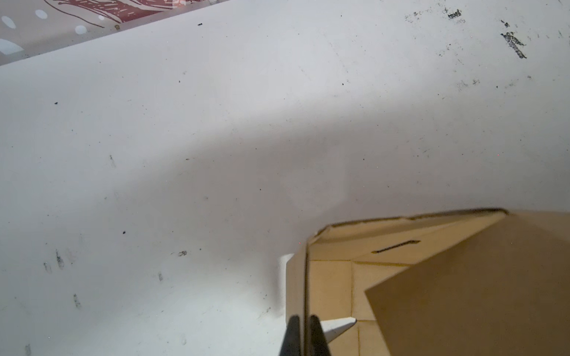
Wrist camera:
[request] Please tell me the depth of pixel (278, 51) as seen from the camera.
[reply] Its depth is about 31.2 cm.
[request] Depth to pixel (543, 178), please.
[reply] Approximately 26.7 cm.
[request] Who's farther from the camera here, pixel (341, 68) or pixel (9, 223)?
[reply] Pixel (341, 68).
